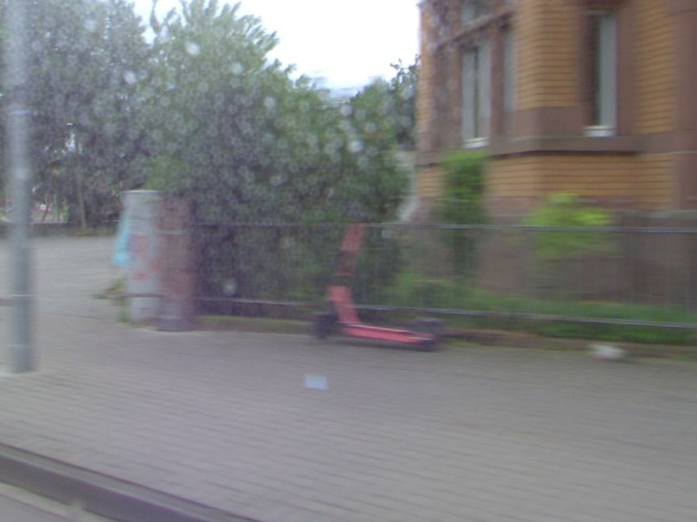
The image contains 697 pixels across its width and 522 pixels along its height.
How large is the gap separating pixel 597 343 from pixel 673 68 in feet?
12.6

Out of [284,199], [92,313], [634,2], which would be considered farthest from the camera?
[634,2]

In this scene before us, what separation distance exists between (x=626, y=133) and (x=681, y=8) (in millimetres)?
1450

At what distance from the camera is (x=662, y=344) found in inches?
291

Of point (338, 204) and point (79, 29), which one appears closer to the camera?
point (338, 204)

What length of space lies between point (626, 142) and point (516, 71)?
1.73 m

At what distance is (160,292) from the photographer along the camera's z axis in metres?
8.79

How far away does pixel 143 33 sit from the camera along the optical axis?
39240 millimetres

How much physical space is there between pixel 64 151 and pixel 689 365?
37039 millimetres

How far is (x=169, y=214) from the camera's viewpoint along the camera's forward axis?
8315 millimetres

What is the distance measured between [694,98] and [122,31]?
2765 centimetres

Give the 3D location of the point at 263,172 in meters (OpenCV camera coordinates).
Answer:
(-0.83, -0.83, 8.18)

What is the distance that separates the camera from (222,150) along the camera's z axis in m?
8.20

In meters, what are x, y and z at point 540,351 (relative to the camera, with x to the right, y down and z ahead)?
(1.55, 0.71, 7.49)

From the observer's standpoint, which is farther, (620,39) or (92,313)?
(620,39)

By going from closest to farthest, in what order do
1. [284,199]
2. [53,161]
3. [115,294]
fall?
[284,199]
[115,294]
[53,161]

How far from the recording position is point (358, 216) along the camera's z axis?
756 centimetres

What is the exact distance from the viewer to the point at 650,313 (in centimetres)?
864

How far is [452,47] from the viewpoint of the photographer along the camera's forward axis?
41.6 feet

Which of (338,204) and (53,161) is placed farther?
(53,161)

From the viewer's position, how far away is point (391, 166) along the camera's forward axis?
7979mm

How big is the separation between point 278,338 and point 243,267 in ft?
3.56

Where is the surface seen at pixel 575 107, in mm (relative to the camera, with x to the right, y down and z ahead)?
(2543, -1711, 10246)
